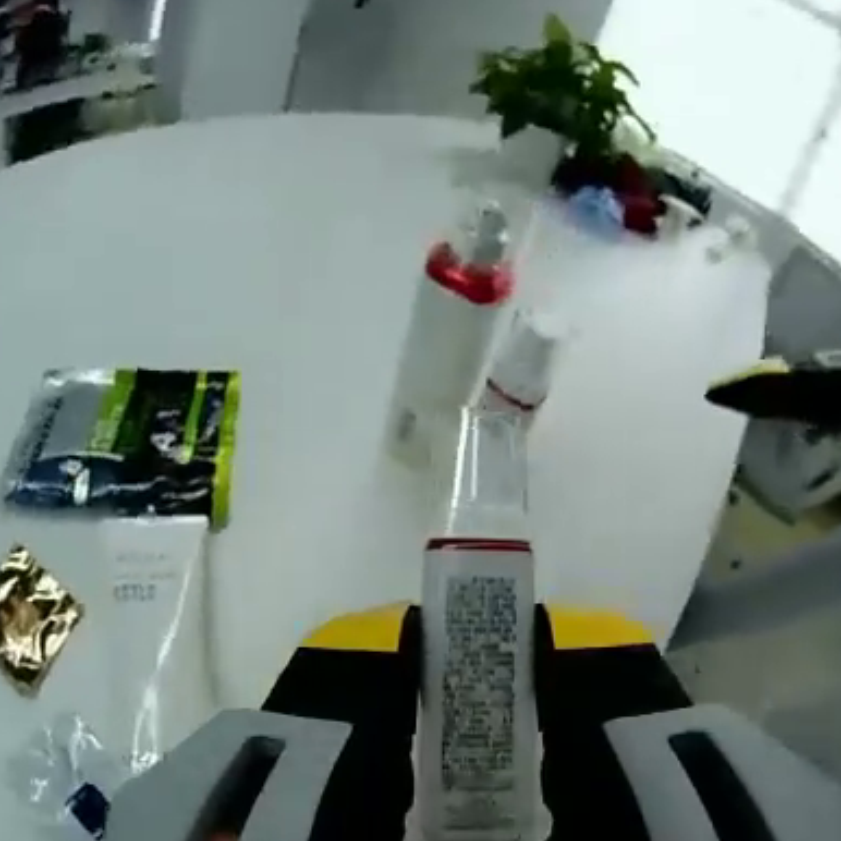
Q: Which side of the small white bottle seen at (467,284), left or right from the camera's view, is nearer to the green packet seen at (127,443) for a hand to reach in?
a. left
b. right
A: a
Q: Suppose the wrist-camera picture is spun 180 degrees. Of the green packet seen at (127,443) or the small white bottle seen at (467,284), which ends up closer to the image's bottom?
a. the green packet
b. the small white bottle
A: b
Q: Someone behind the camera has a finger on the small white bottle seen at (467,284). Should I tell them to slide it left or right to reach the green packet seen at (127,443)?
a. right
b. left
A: b
